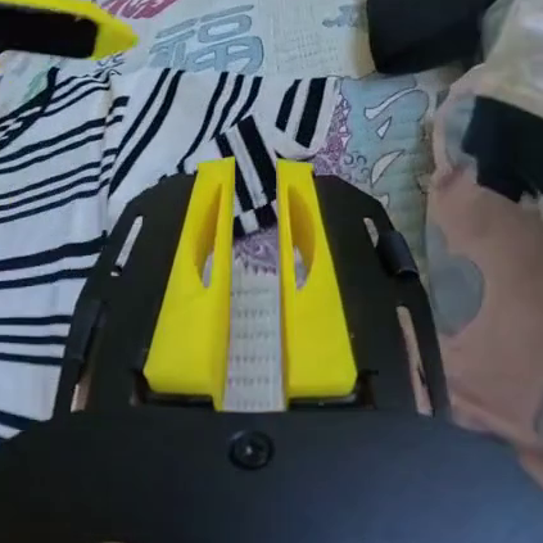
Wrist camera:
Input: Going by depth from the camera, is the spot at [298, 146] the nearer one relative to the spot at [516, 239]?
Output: no
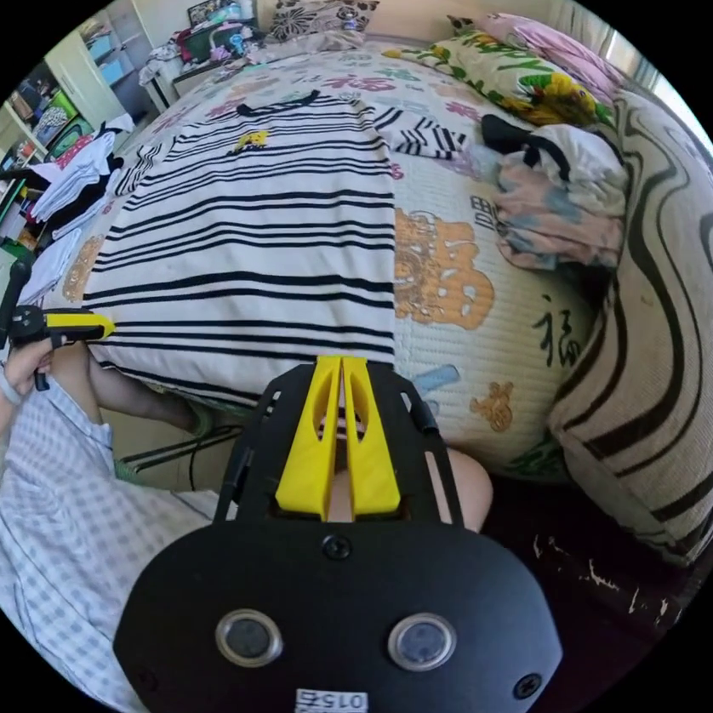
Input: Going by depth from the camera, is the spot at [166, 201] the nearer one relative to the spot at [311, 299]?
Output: no
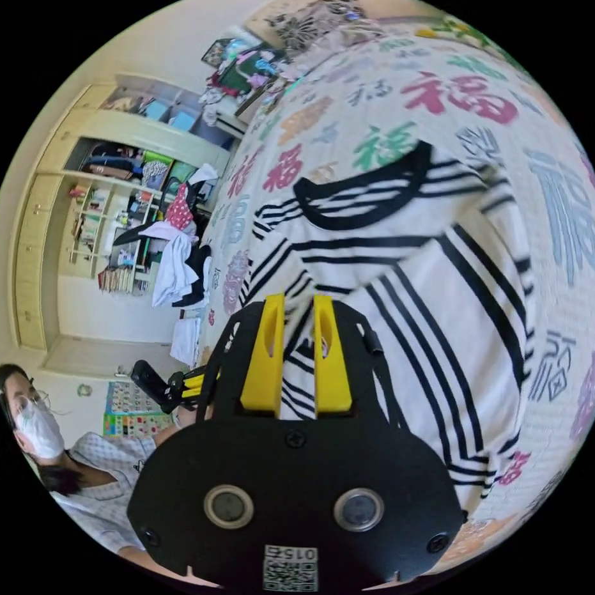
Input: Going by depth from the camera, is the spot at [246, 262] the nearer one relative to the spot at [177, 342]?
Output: yes
